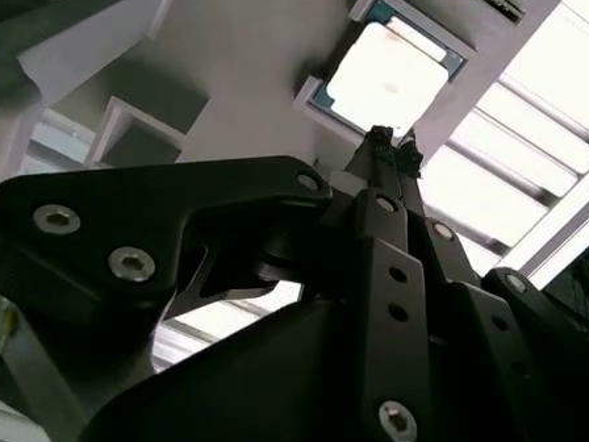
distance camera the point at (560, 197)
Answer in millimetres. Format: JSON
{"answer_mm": 272}
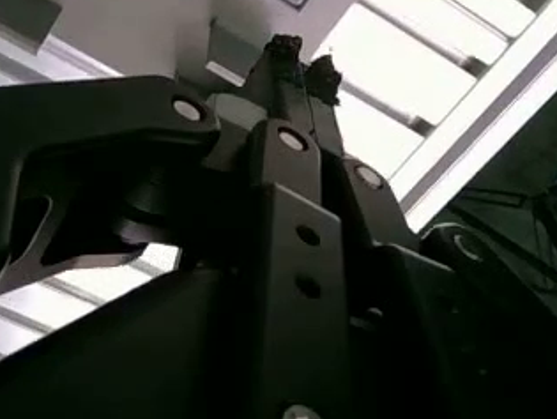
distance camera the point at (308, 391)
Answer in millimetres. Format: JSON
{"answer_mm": 70}
